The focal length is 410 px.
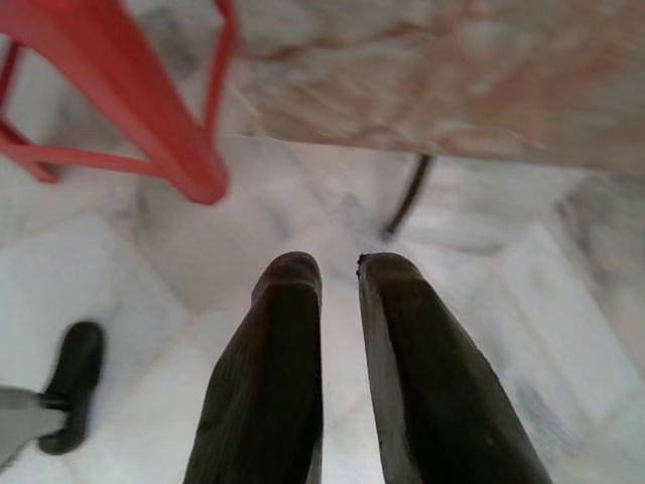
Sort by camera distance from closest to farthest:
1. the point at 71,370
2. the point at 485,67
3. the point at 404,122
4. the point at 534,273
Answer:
1. the point at 485,67
2. the point at 404,122
3. the point at 71,370
4. the point at 534,273

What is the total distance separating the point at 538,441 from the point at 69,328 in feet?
2.51

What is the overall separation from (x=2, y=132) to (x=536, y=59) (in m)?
0.64

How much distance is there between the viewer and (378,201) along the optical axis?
700mm

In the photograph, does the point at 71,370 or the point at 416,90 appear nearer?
the point at 416,90

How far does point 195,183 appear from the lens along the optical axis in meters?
0.59

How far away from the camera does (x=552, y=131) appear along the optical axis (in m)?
0.40

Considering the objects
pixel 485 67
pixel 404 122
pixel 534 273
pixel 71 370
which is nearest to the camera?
pixel 485 67

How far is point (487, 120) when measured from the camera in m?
0.39

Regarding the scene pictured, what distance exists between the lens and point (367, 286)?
83 millimetres

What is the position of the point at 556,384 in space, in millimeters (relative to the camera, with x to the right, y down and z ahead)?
(378, 242, 653)

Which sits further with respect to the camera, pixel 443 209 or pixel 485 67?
pixel 443 209

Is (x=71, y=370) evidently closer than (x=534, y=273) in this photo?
Yes

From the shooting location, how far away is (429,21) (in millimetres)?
277

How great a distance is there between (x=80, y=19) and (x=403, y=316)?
0.36 meters

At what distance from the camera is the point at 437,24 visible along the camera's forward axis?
10.98 inches

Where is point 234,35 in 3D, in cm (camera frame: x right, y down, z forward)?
(-15.2, -34.3, 69.9)

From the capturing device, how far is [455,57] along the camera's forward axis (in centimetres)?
31.0

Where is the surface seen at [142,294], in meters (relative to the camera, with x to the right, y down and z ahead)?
(-0.290, 0.096, 0.652)

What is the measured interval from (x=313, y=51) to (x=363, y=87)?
6.0 centimetres

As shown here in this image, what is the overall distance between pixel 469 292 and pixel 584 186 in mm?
312

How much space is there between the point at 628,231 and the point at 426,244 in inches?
14.83

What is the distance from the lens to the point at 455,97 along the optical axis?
36.1cm
